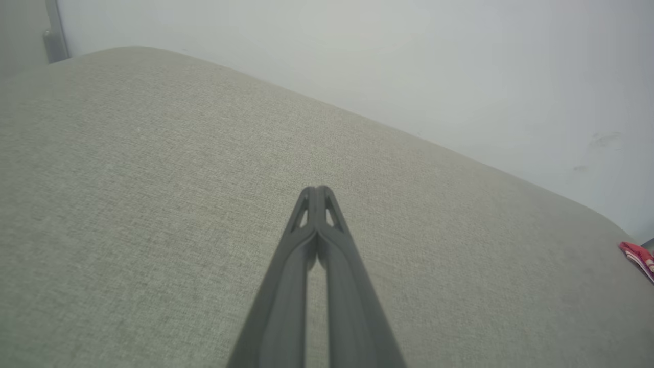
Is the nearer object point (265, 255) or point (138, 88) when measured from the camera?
point (265, 255)

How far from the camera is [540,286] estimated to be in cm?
25.9

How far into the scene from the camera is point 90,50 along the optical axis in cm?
65.0

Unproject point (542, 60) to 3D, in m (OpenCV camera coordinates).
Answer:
(0.485, -0.261, 0.537)

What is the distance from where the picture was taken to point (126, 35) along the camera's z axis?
61.8 centimetres

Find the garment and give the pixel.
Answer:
[638,255]

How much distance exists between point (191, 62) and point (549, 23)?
0.712 metres

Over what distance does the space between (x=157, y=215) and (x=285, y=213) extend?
99 mm

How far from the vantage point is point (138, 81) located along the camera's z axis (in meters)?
0.315

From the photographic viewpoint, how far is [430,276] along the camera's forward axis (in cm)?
22.5

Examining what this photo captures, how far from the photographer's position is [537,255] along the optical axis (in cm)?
29.5

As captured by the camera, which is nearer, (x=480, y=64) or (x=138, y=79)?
(x=138, y=79)

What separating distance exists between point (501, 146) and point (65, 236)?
0.842 metres

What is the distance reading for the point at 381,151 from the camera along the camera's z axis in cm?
36.5

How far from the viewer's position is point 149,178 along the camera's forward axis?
0.206 m

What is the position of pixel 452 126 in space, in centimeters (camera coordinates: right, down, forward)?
(33.2, -13.2, 65.6)

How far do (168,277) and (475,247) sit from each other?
11.36 inches

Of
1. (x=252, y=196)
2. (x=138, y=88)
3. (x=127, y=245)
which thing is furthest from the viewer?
(x=138, y=88)

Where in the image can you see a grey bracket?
(51, 41)
